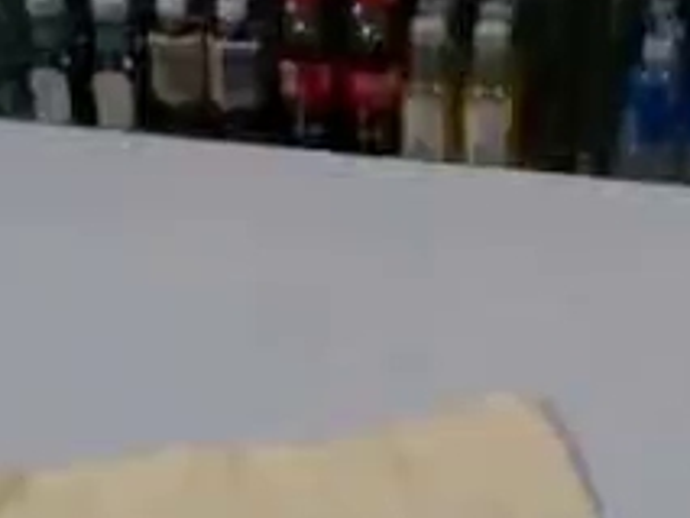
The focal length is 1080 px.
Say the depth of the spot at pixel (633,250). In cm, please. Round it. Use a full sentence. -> The range from the camera to the spot at pixel (633,250) is 38 cm.
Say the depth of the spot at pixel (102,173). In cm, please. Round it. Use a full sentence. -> The range from the camera to the spot at pixel (102,173) is 43 cm.
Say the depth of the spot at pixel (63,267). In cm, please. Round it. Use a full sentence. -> The range from the camera to the spot at pixel (63,267) is 37 cm.
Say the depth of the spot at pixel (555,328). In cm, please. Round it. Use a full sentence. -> The range from the camera to the spot at pixel (555,328) is 34 cm.
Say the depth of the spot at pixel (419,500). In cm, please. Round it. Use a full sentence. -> The range from the camera to the spot at pixel (419,500) is 27 cm.
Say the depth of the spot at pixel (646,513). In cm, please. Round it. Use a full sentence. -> The range from the camera to the spot at pixel (646,513) is 27 cm.
